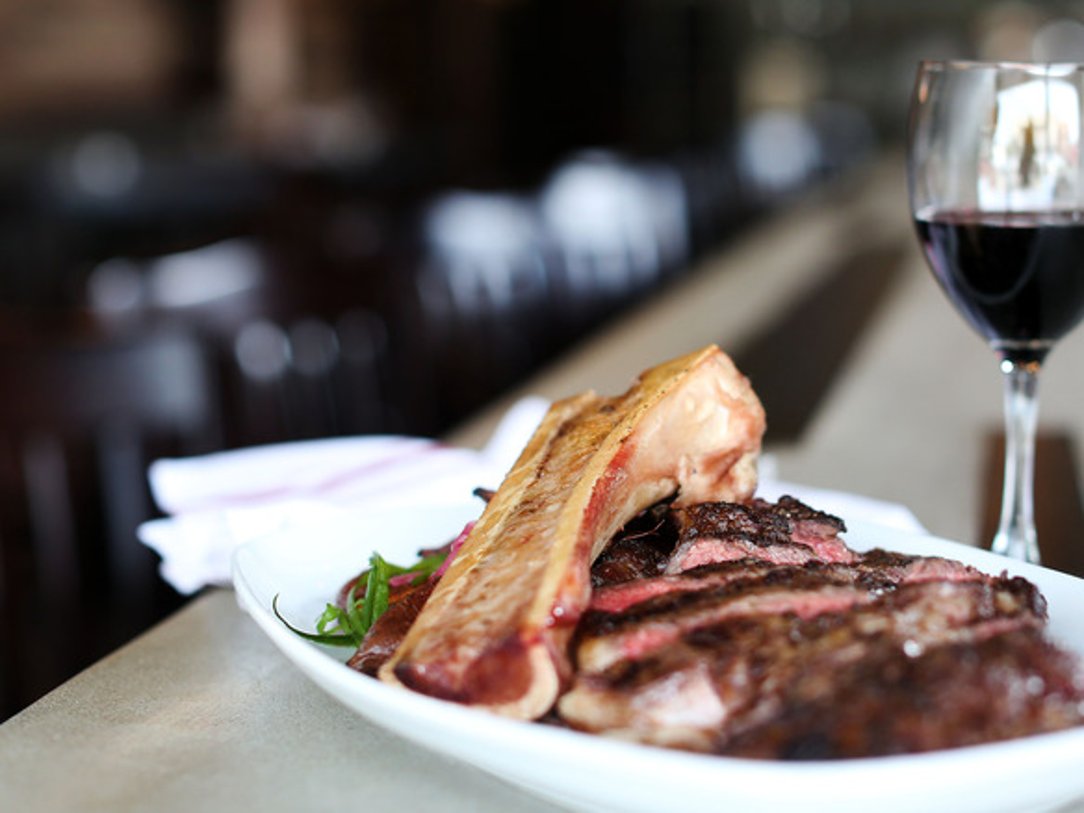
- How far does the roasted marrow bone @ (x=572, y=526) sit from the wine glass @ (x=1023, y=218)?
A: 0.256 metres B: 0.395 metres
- A
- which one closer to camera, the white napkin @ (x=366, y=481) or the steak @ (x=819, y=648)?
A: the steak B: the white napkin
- A
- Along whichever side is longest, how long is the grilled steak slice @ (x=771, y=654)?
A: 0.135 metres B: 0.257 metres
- A
